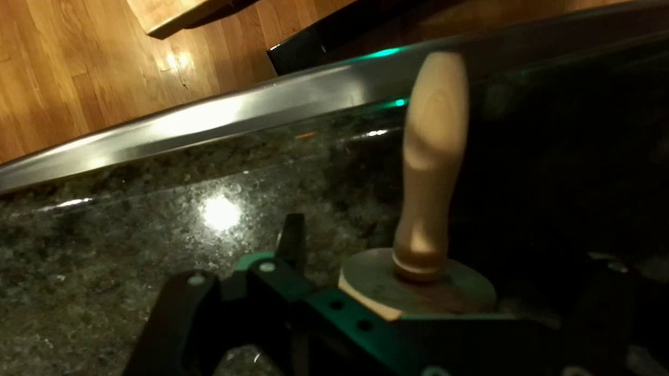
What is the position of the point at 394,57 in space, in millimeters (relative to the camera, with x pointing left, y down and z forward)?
(-33, -73, 221)

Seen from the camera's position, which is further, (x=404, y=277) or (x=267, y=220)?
(x=267, y=220)

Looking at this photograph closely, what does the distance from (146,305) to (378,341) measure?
0.175m

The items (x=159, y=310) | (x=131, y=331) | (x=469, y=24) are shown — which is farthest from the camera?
(x=469, y=24)

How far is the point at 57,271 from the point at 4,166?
70 millimetres

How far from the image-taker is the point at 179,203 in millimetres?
199

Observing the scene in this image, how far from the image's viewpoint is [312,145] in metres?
0.190

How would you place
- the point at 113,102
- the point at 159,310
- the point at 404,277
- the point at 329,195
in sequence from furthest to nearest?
the point at 113,102 > the point at 329,195 > the point at 404,277 > the point at 159,310

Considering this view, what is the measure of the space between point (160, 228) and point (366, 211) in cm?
10.5

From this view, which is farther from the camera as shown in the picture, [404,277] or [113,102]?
[113,102]

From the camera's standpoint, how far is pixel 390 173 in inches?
7.46

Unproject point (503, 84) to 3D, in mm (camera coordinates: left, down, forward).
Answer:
(-78, -48, 181)

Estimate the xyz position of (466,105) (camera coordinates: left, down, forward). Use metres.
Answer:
(-0.047, -0.029, 0.141)

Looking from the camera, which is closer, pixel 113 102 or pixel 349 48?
pixel 349 48

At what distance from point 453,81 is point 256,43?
104.4cm

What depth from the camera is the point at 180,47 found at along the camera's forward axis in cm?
110.1

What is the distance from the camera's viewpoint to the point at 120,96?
44.92 inches

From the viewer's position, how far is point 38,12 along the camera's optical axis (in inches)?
43.60

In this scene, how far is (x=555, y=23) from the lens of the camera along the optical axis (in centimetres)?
20.4

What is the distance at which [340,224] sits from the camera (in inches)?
7.72

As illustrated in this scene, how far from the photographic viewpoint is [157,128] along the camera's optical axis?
0.744 feet

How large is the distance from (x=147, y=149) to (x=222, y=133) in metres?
0.041

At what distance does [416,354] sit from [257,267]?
55 millimetres
